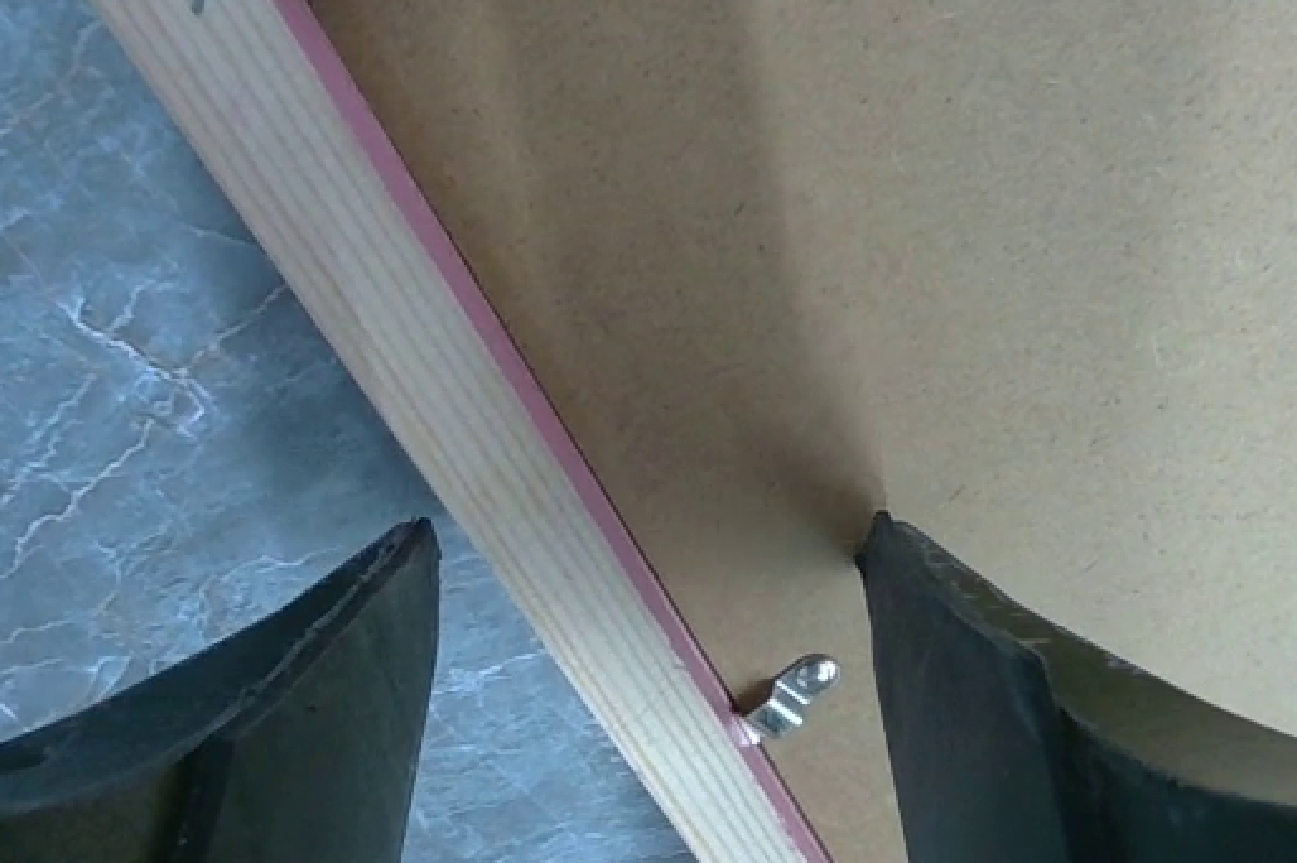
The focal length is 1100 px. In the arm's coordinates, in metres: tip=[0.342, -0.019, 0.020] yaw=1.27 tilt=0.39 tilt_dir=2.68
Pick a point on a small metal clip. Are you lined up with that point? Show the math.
Small metal clip: pixel (803, 680)
Where the gripper would land: (652, 527)
Error right in the image: about 0.024 m
Error up in the image: about -0.030 m
Image right, in the arm's axes = (cos(yaw), sin(yaw)) = (cos(1.27), sin(1.27)) = (0.296, 0.955)
Image up, in the arm's axes = (-sin(yaw), cos(yaw)) = (-0.955, 0.296)
Move = error right * image right + error up * image up = 0.024 * (0.296, 0.955) + (-0.030) * (-0.955, 0.296) = (0.036, 0.014) m
New position = tip + move = (0.342, -0.019) + (0.036, 0.014) = (0.378, -0.005) m
Distance to move = sqrt(0.036^2 + 0.014^2) = 0.039 m
Lined up (within 0.02 m)? 0.039 >= 0.02, so no
